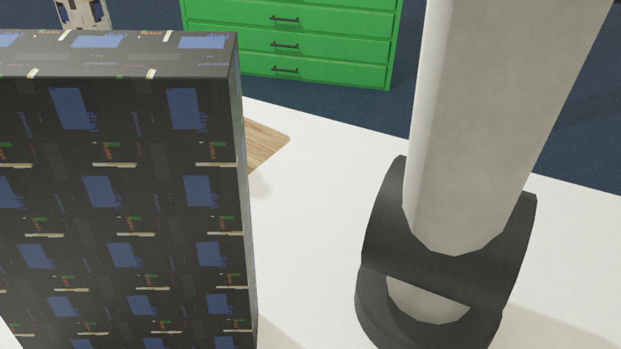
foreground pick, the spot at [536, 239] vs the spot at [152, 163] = spot at [152, 163]
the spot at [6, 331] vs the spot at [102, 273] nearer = spot at [102, 273]
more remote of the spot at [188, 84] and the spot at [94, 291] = spot at [94, 291]
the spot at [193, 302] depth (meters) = 0.369
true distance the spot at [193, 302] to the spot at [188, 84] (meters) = 0.193
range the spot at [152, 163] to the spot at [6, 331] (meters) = 0.314
